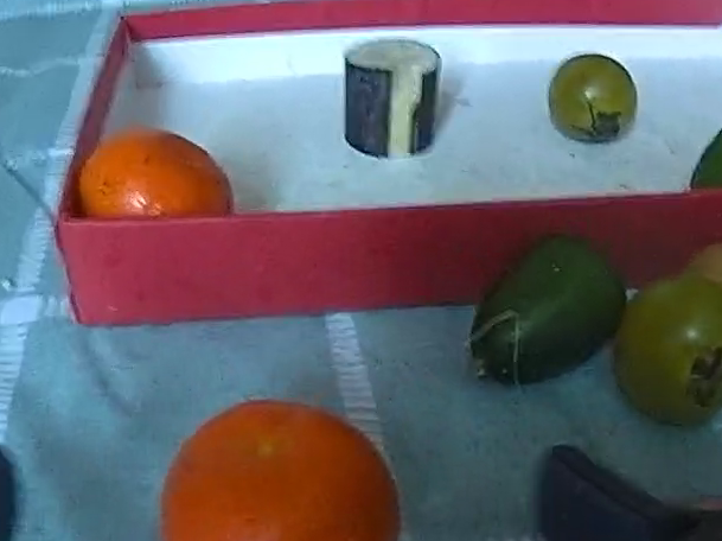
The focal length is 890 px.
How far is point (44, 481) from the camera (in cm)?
18.8
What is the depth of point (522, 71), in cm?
37.7
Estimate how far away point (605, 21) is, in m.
0.39
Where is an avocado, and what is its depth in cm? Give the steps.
Position in the image: (549, 316)
Edges: (503, 274), (584, 361)
Span in pixels = √((584 - 503)² + (361 - 274)²) = 119 px
Physical span ≈ 2.9 cm
Depth = focal length × physical span / span in pixels = 890 × 2.9 / 119 = 21.7 cm
